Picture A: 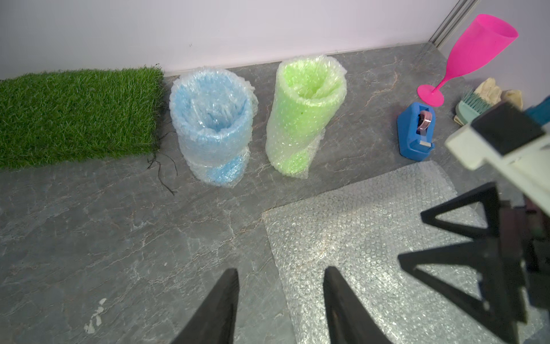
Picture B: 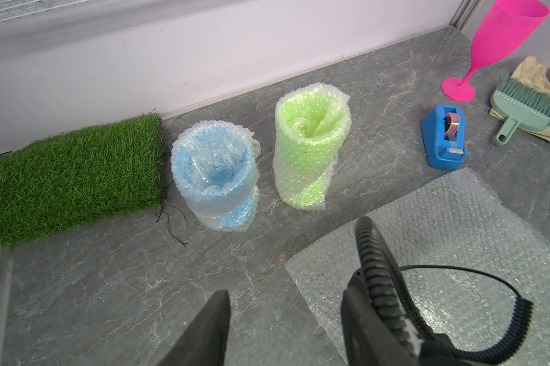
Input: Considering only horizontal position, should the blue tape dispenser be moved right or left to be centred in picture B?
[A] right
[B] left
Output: B
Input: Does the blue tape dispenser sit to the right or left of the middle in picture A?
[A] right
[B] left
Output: A
